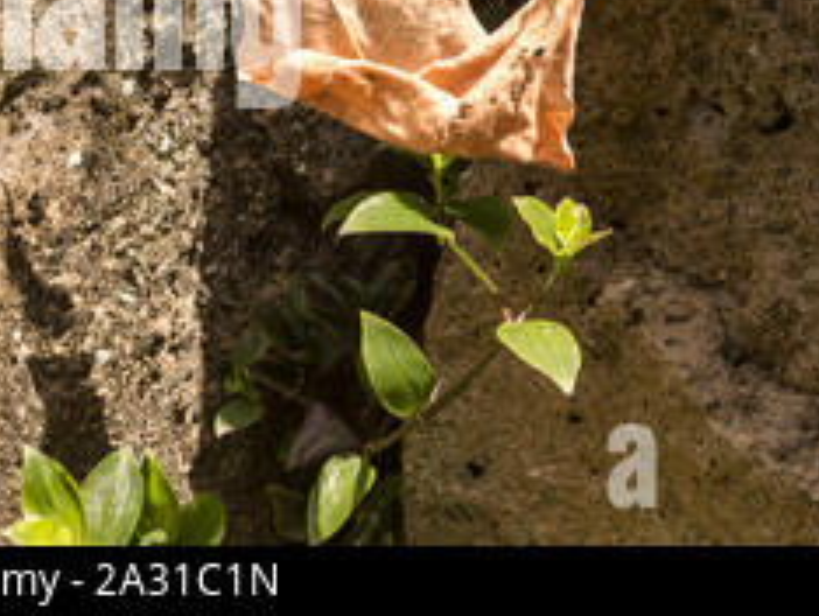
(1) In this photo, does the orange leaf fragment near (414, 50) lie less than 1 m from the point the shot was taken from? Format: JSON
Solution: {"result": true}
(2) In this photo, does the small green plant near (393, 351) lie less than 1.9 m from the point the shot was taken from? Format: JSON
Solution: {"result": true}
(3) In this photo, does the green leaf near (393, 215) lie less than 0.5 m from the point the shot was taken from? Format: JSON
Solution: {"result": false}
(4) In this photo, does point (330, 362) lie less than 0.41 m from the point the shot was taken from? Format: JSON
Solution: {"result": false}
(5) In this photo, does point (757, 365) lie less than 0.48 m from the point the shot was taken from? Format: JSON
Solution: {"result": false}
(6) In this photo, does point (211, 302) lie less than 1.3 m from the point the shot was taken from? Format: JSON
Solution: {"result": true}
